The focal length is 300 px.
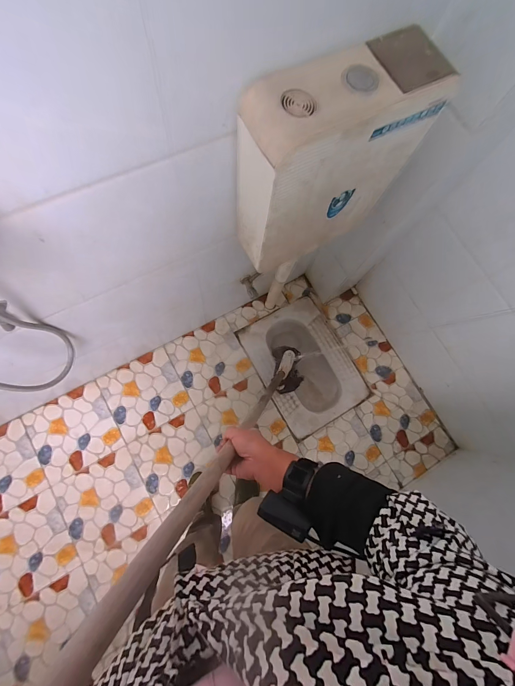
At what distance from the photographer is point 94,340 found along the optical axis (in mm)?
1170

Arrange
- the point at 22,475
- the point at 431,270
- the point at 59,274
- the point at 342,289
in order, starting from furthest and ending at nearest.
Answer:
the point at 342,289
the point at 22,475
the point at 431,270
the point at 59,274

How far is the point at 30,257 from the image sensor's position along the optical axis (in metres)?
0.532

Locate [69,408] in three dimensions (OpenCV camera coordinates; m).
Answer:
(-0.755, 0.262, 1.206)

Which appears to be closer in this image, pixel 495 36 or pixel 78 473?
pixel 495 36

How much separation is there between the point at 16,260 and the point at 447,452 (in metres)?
1.626

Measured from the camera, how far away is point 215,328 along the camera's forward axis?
1.358 metres

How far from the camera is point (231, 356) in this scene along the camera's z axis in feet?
4.400

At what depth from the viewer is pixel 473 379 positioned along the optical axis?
1087mm

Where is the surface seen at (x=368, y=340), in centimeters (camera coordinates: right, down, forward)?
(52.2, -1.3, 140.5)

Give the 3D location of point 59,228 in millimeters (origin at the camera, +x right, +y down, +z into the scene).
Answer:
(-339, -196, 513)

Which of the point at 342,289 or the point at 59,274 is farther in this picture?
the point at 342,289

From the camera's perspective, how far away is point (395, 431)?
1321mm

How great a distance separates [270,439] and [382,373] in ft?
1.960

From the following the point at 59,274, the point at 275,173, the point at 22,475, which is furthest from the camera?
the point at 22,475

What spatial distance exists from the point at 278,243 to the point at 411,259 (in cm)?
60.8

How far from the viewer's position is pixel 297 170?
0.485 metres

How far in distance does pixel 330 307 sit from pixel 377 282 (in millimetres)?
246

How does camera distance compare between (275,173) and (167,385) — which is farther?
(167,385)

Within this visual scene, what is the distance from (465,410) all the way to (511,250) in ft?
2.214

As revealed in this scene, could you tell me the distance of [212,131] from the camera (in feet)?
1.613

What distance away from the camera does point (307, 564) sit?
359 millimetres

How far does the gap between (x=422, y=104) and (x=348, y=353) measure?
3.368 feet
